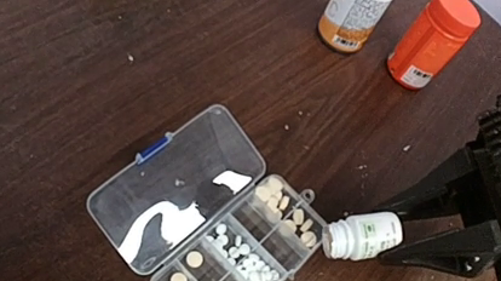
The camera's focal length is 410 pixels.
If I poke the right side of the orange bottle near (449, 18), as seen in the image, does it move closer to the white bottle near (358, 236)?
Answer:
yes
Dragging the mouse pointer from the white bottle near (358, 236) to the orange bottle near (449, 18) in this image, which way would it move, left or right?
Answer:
right
